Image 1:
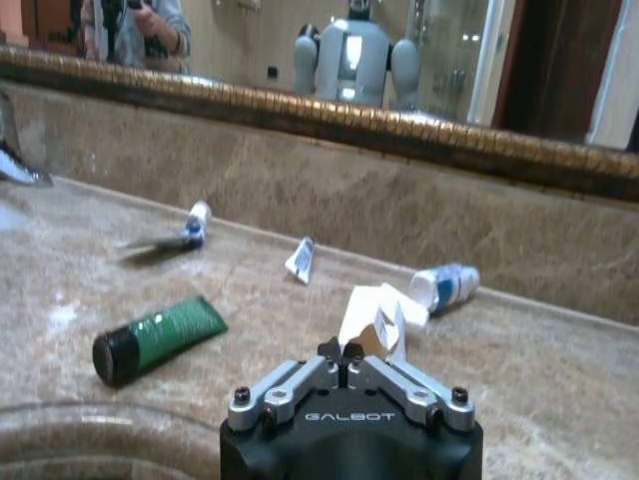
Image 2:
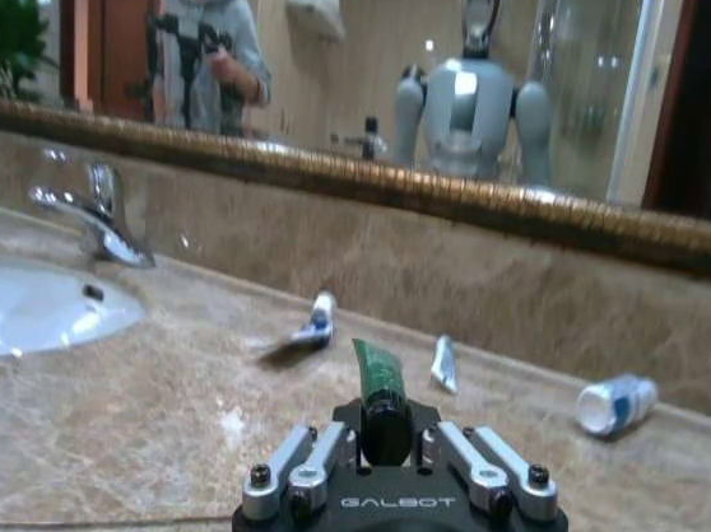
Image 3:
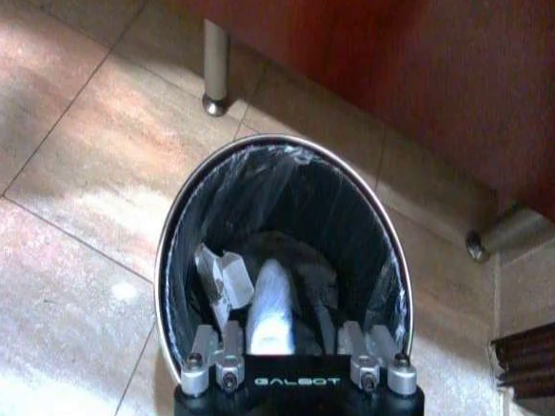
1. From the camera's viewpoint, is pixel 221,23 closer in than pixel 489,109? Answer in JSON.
{"value": false}
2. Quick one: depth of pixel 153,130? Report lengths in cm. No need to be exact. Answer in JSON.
{"value_cm": 62}
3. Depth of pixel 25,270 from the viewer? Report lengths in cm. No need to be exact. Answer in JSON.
{"value_cm": 48}
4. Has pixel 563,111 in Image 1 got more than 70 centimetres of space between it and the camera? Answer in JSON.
{"value": true}
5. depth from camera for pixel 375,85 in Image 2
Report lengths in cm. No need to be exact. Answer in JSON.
{"value_cm": 295}
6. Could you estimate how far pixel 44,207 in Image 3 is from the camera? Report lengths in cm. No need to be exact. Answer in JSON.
{"value_cm": 52}
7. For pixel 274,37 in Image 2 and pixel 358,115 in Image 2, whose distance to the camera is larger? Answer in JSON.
{"value": "pixel 358,115 in Image 2"}
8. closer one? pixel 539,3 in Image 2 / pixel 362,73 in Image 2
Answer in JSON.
{"value": "pixel 539,3 in Image 2"}
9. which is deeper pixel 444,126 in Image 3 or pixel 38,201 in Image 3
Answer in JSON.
{"value": "pixel 38,201 in Image 3"}
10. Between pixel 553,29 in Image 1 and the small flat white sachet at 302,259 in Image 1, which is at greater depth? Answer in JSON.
{"value": "pixel 553,29 in Image 1"}
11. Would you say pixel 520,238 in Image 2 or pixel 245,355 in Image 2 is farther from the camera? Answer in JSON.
{"value": "pixel 520,238 in Image 2"}
